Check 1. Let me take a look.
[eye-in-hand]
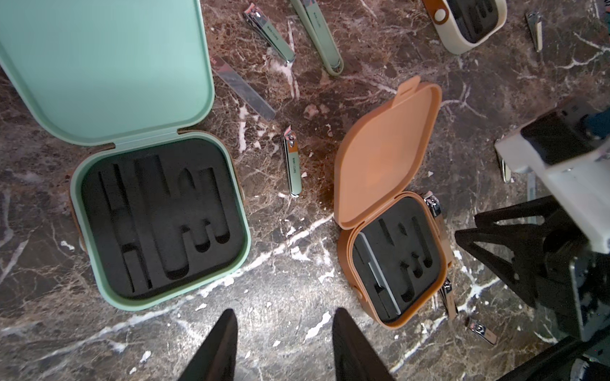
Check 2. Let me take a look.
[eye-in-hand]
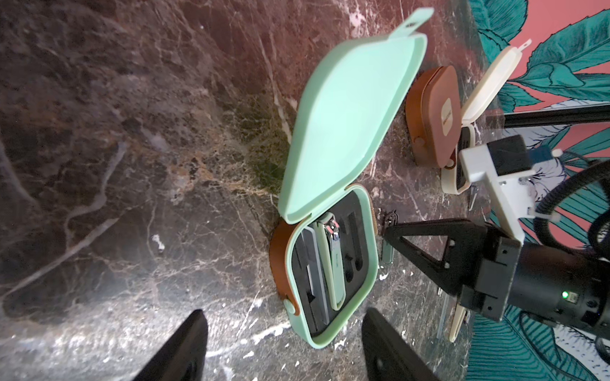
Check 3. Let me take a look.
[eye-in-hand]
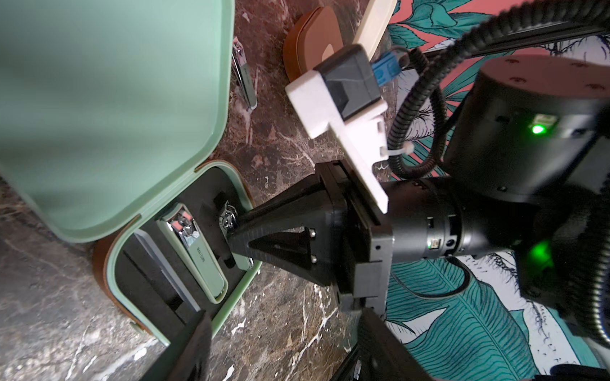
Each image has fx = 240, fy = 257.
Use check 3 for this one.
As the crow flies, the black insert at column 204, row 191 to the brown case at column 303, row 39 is 7.1 inches.
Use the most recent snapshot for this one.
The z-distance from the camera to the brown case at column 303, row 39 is 9.8 inches.
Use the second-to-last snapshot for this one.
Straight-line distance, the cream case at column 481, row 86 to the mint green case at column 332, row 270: 13.4 inches.
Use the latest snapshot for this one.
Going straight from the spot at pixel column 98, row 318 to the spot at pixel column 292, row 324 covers 9.2 inches.
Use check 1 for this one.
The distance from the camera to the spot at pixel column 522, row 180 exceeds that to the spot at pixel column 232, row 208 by 7.0 inches.
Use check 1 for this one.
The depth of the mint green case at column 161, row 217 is 6.9 inches.
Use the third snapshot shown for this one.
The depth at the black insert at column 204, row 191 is 6.8 inches.
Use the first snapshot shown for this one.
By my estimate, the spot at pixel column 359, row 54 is 10.4 inches from the camera.
